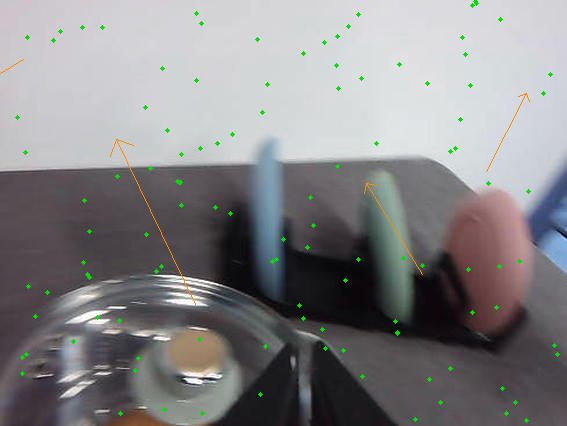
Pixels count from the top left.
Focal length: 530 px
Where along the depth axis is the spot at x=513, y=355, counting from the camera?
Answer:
Maybe 0.742 metres.
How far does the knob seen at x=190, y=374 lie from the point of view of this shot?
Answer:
0.329 metres or so.
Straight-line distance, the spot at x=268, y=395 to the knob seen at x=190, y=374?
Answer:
I'd say 0.247 metres.
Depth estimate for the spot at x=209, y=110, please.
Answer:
The spot at x=209, y=110 sits about 0.840 metres away.
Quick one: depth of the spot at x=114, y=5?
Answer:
I'd say 0.663 metres.
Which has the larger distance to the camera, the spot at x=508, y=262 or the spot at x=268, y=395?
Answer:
My answer is the spot at x=508, y=262.
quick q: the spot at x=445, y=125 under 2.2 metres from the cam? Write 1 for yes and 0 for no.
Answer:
1
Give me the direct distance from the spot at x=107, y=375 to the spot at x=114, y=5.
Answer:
Just about 0.448 metres.
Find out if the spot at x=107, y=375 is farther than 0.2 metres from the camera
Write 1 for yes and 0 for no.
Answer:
1
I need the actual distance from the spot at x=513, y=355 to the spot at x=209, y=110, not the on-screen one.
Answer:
0.587 metres
